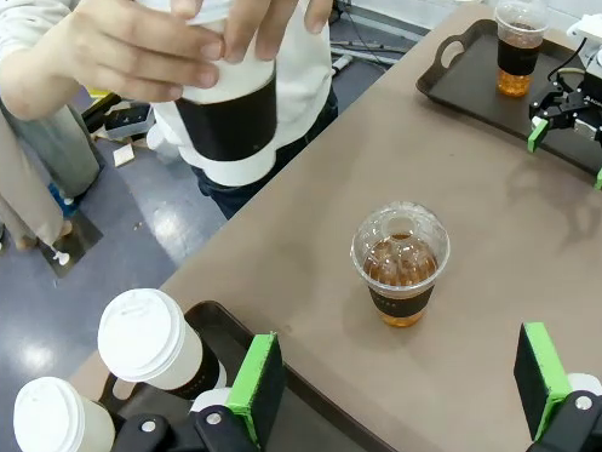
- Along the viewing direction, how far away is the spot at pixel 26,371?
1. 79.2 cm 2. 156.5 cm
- 2.
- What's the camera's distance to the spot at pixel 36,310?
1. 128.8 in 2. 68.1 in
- 2.
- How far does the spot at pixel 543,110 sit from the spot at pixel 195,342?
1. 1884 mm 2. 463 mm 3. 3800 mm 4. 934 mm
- 2.
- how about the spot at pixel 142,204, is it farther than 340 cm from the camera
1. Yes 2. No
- 2.
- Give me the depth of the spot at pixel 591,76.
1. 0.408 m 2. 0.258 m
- 1.
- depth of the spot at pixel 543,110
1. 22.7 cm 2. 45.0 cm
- 2.
